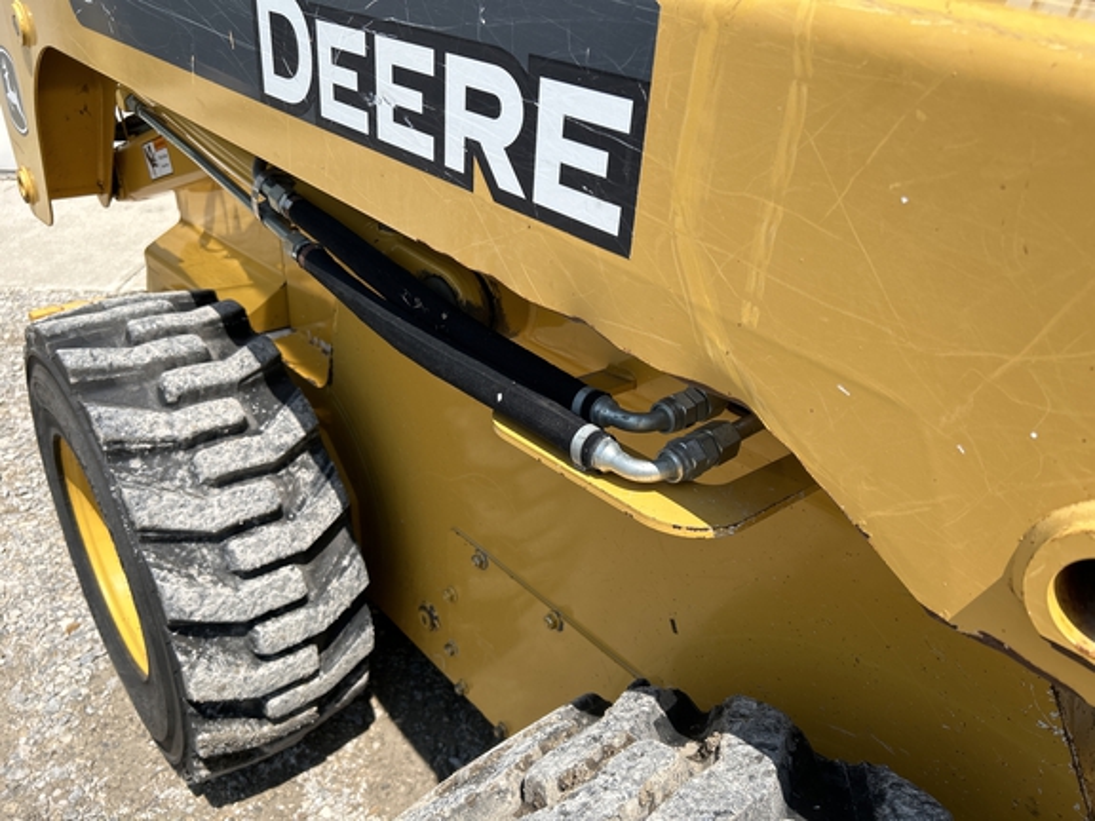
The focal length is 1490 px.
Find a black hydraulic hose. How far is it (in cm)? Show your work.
Position in the image: (440, 310)
Endpoints: (276, 204), (588, 413)
Apparent span = √((588 - 276)² + (413 - 204)²) = 376 px
True span ≈ 43.0 cm
Distance = focal length · true span / apparent span = 1490 · 43.0 / 376 = 170.4 cm
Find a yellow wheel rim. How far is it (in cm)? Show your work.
Position in the image: (103, 557)
Endpoints: (61, 439), (147, 675)
Apparent span = √((147 - 61)² + (675 - 439)²) = 251 px
True span ≈ 42.6 cm
Distance = focal length · true span / apparent span = 1490 · 42.6 / 251 = 252.9 cm
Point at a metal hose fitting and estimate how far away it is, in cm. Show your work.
Position in the image: (658, 413)
Endpoints: (590, 419), (725, 405)
Apparent span = √((725 - 590)² + (419 - 405)²) = 136 px
True span ≈ 12.8 cm
Distance = focal length · true span / apparent span = 1490 · 12.8 / 136 = 140.2 cm
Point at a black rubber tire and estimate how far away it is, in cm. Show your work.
Position in the image: (206, 521)
Endpoints: (126, 297), (286, 745)
Apparent span = √((286 - 126)² + (745 - 297)²) = 476 px
True span ≈ 65.5 cm
Distance = focal length · true span / apparent span = 1490 · 65.5 / 476 = 205.0 cm
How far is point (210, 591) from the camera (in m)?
1.96
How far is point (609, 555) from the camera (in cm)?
185.4
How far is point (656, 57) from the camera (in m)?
1.22
